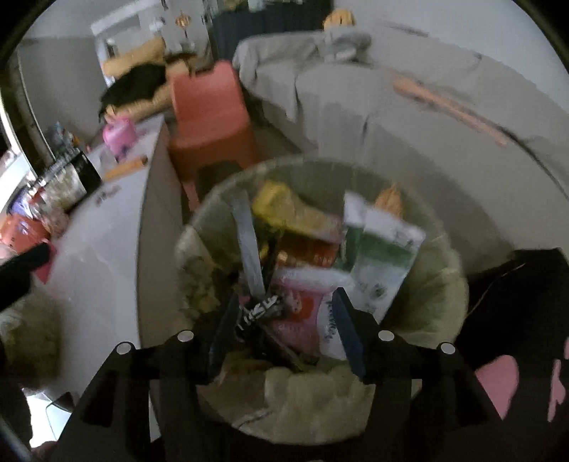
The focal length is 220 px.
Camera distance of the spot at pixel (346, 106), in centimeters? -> Around 52.4 centimeters
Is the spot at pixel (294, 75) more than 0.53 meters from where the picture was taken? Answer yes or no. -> Yes
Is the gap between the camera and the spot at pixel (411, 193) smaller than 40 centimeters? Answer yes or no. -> Yes
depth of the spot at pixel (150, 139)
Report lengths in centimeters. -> Around 58.4 centimeters
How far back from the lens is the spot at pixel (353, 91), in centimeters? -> Around 57.1 centimeters
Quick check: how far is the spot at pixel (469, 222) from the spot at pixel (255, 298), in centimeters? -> Around 39.3 centimeters
